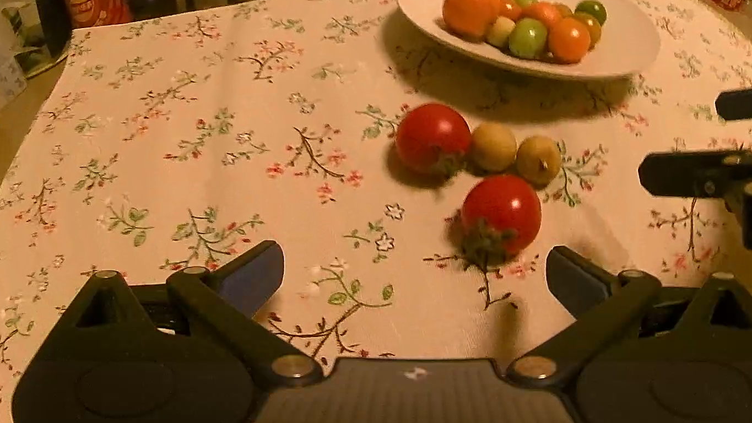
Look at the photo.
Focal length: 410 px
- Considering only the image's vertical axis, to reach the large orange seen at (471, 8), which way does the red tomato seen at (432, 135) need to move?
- Up.
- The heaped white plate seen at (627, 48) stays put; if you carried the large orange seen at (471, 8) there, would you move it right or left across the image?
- Right.
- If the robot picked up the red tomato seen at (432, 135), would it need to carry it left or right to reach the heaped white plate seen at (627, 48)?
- Right.
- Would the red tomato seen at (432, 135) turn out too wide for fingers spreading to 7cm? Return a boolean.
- False
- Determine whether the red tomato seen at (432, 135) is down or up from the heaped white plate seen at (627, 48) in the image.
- Down.
